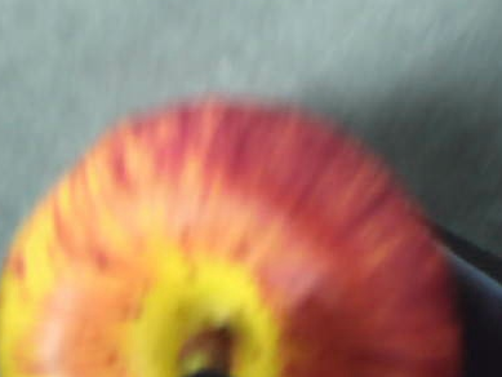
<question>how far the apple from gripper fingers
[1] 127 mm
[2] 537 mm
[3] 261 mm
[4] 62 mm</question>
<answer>[4]</answer>
